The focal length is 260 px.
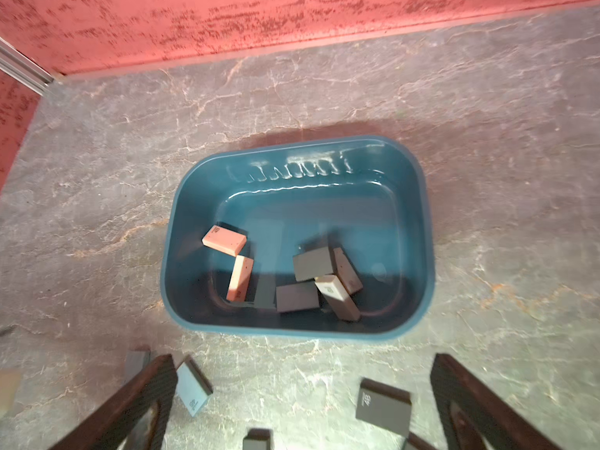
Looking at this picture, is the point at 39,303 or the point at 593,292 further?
the point at 39,303

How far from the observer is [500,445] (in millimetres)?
63

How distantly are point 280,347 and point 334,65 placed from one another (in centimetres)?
33.6

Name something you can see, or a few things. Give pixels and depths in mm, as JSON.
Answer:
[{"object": "teal storage box", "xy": [299, 154], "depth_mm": 264}]

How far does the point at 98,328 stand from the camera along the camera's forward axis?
1.106 ft

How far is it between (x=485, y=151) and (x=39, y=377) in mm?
592

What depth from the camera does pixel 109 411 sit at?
0.229 feet

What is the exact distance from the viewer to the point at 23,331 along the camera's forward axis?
0.367 m

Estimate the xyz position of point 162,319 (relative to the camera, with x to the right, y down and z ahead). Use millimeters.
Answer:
(-165, 106, 317)

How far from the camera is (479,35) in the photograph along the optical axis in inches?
12.14

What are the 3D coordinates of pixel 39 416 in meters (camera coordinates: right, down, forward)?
(-0.318, 0.219, 0.324)

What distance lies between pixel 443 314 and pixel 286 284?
155mm

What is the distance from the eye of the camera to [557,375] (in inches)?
8.30

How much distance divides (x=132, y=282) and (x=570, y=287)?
1.535 ft

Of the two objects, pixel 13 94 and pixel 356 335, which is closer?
pixel 356 335

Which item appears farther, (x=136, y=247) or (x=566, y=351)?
(x=136, y=247)

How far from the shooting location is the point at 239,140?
0.359 meters

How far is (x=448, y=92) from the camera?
299mm
